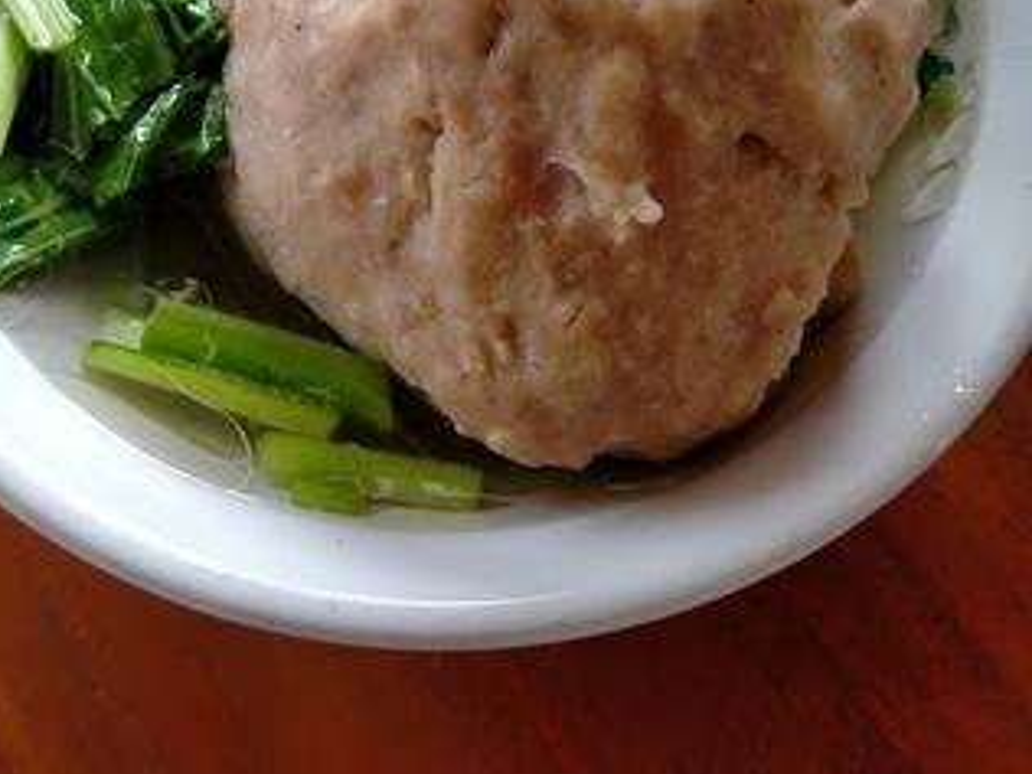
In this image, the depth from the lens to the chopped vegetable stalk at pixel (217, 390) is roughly 32.4 cm.
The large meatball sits 29.5 cm from the camera.
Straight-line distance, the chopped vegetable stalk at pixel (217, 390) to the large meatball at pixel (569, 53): 6.8 cm.
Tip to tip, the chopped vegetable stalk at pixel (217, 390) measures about 3.3 cm.
